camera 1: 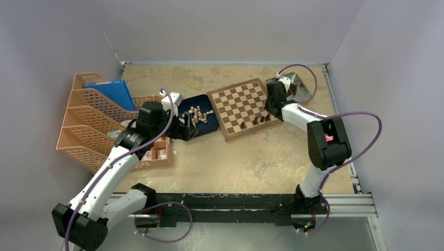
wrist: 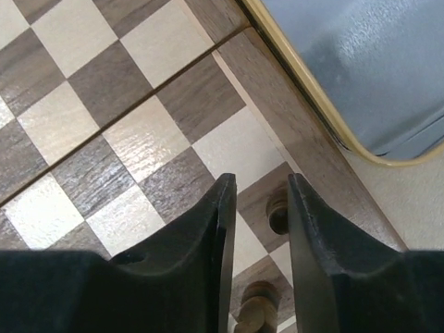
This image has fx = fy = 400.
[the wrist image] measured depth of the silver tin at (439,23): 7.5 inches.
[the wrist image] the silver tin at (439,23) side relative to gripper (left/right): Right.
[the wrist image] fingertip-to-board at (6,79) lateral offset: 4.7 inches left.
